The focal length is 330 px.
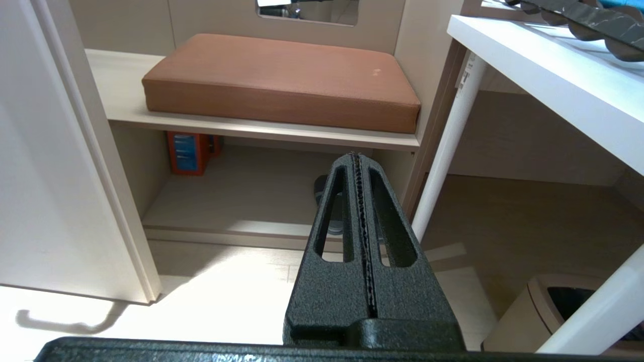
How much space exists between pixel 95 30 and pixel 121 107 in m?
0.53

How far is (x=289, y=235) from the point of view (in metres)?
1.02

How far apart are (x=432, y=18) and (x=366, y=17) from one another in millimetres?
384

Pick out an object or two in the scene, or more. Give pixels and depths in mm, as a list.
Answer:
- floor (226, 296): 901 mm

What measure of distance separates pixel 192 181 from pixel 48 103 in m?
0.65

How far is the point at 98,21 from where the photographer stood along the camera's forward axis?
42.34 inches

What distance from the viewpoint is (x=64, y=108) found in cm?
52.2

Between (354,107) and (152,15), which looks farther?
(152,15)

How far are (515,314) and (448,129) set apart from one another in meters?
0.45

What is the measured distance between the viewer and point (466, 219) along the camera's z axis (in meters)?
1.24

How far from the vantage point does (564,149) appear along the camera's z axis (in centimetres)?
145.7

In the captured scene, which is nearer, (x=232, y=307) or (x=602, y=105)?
(x=602, y=105)

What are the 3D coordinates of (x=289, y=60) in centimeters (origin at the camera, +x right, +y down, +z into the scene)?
(-10.1, -36.7, 94.4)

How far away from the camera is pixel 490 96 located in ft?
4.21

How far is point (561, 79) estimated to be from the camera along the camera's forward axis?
1.006 ft

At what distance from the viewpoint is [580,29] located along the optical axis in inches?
17.50

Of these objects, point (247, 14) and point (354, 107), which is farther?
point (247, 14)

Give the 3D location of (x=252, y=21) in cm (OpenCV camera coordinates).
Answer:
(-24.3, -55.9, 109.4)
